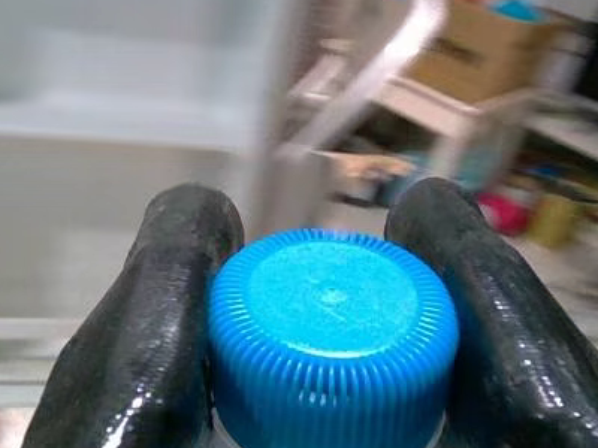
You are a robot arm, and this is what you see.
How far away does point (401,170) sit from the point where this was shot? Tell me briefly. 165.7 centimetres from the camera.
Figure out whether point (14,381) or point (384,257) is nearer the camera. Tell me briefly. That's point (384,257).
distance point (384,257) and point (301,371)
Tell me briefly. roughly 2.1 centimetres
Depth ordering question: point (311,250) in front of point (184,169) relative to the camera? Yes.
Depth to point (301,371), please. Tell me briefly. It's 6.2 centimetres away.
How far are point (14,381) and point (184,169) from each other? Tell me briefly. They're about 31.0 centimetres apart.
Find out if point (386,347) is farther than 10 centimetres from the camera No.
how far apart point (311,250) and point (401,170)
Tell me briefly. I'd say 161.0 centimetres.
